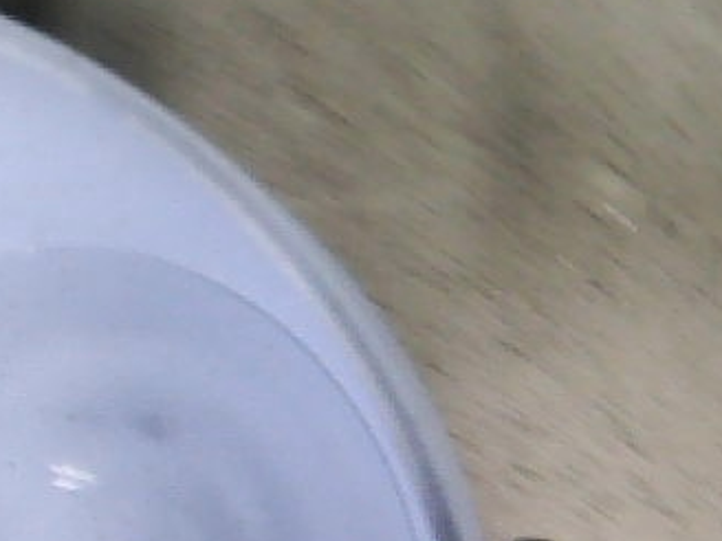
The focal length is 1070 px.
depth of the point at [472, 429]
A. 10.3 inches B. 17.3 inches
A.
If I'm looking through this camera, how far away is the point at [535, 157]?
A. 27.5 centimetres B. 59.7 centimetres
A.
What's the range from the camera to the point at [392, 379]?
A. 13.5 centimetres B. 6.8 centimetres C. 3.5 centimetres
A.
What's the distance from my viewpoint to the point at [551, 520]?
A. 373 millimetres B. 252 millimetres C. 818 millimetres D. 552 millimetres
B.
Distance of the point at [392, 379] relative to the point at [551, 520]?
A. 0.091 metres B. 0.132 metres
B.
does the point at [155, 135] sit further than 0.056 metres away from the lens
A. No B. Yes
B.
